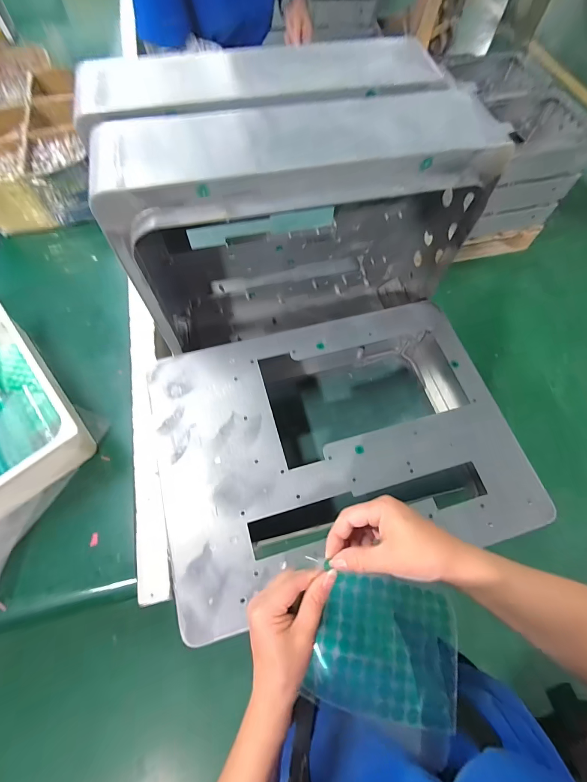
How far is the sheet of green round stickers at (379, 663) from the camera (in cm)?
30.2
